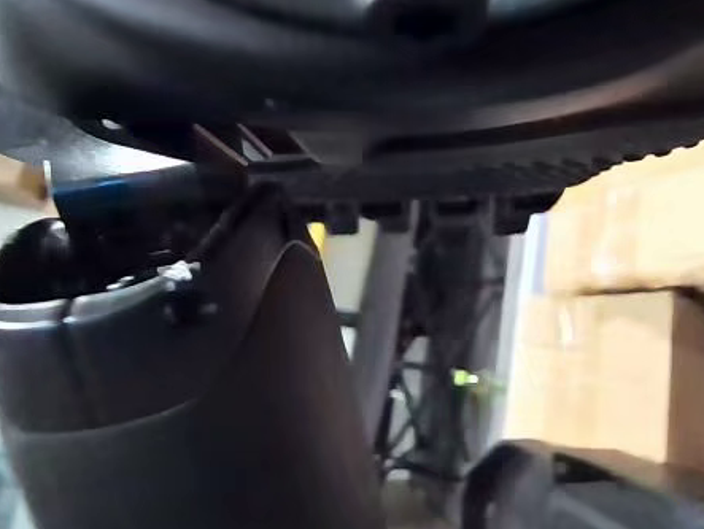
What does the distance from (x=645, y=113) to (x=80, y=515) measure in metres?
0.085

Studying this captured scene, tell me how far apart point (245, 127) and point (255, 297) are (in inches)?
0.91

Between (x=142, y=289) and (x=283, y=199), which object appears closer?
(x=142, y=289)

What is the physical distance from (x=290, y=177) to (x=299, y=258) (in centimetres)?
1.4

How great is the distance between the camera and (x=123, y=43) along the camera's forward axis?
51mm

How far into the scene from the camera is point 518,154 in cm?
6.7

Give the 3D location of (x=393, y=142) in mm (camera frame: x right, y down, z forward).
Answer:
(6, -17, 66)

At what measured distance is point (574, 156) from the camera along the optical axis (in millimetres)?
68

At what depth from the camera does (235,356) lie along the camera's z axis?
0.192 ft

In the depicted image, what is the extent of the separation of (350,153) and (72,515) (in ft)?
0.184

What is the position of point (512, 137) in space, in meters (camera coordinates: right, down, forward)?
(0.021, -0.017, 0.064)

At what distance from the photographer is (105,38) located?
5.1 cm

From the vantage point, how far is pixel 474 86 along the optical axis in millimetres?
54

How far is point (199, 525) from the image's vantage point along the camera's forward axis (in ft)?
0.194

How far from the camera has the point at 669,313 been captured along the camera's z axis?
0.611 feet

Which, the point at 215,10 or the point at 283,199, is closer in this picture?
the point at 215,10

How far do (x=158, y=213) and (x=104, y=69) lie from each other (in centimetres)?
1.9

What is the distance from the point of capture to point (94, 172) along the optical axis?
0.065 meters

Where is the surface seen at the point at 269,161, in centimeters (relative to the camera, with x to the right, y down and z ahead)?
(-1.3, -1.6, 7.5)

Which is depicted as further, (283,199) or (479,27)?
(283,199)
